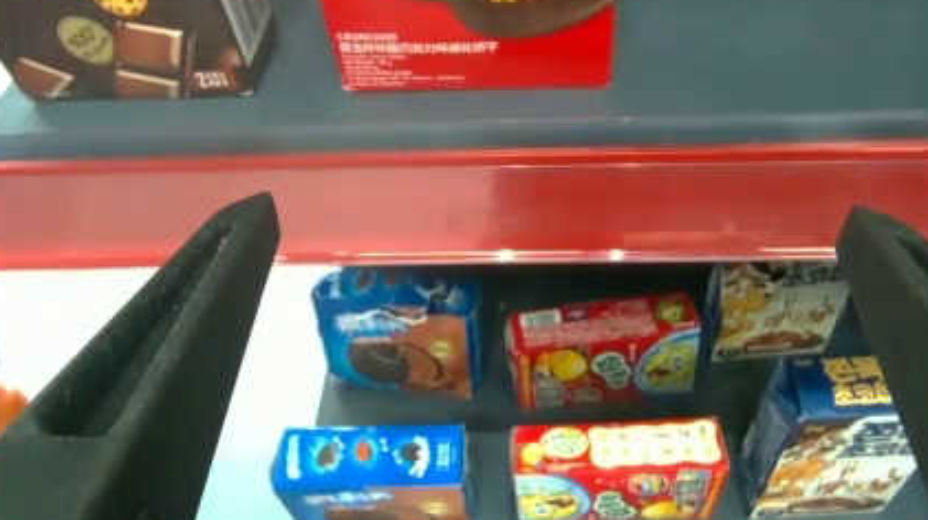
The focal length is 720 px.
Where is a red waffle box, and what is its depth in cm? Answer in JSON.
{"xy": [611, 349], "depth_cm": 56.0}
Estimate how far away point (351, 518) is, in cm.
52.7
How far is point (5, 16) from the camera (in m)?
0.24
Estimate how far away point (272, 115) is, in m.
0.25
